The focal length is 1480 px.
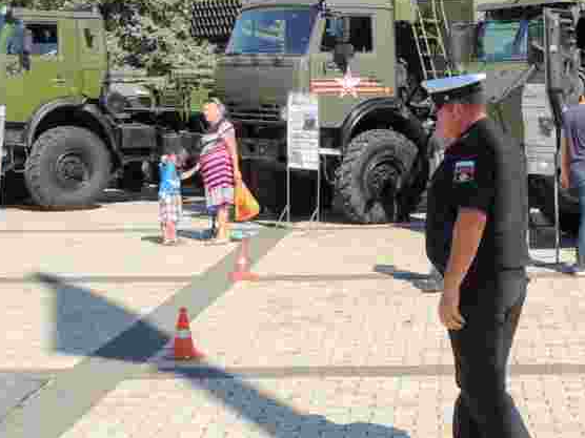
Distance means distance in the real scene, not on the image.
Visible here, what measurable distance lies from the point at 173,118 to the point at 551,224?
7.42m

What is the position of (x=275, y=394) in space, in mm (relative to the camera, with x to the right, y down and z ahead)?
(-98, 992, 8358)

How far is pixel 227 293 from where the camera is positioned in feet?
41.3

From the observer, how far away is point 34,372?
30.1 feet

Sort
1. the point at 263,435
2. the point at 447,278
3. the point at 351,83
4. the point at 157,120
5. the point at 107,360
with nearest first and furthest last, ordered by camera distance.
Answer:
the point at 447,278
the point at 263,435
the point at 107,360
the point at 351,83
the point at 157,120

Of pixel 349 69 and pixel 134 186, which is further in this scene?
pixel 134 186

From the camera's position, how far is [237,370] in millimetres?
9109

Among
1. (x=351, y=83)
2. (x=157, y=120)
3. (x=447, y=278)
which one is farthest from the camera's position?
(x=157, y=120)

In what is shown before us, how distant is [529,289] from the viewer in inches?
485

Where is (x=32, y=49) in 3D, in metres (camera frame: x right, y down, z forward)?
(-3.67, -2.39, 20.99)

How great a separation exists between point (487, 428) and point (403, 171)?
1289cm

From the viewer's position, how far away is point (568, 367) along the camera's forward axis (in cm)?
895

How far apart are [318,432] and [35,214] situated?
1412 cm

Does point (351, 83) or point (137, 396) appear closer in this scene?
point (137, 396)

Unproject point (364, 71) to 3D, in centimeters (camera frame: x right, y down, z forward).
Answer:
(90, -184, 1844)

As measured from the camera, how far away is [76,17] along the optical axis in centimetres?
2141

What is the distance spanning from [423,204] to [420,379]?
12.3m

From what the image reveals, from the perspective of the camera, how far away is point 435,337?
10.2 meters

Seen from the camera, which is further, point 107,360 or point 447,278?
point 107,360

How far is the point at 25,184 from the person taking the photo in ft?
71.2

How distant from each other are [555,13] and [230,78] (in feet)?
17.8

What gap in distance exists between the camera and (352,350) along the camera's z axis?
32.0 ft

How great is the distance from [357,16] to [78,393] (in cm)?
1071
